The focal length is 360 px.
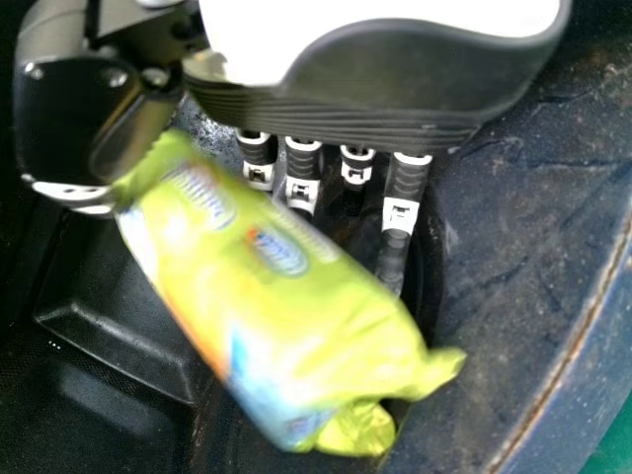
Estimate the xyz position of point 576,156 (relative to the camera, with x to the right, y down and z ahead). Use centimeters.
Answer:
(6.4, -1.5, 7.9)

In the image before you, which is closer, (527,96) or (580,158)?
(580,158)

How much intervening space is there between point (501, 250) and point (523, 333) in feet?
0.088

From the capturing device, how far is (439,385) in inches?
3.20

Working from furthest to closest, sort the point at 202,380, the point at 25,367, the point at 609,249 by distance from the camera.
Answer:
the point at 202,380 > the point at 25,367 > the point at 609,249

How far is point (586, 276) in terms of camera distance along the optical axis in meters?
0.062

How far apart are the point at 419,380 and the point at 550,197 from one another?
0.188ft

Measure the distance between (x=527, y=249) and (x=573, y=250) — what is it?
1.4 cm

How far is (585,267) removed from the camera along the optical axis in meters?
0.063

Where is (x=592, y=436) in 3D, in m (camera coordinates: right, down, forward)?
(0.063, 0.054, 0.061)

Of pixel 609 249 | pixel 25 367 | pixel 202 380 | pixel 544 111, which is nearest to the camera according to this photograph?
pixel 609 249

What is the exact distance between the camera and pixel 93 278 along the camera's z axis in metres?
0.309

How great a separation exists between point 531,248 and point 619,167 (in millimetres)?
29

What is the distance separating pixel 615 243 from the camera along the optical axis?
59 millimetres

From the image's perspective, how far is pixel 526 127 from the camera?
10.5 cm

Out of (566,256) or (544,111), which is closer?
(566,256)

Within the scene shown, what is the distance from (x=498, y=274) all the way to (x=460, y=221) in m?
0.031

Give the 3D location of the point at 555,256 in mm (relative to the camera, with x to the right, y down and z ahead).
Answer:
(52, 10, 72)

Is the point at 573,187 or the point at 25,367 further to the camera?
the point at 25,367

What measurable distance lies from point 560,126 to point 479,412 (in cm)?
8.0

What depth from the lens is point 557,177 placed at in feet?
0.272

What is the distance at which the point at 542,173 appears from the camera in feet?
0.292

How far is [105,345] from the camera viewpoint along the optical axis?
0.985 feet
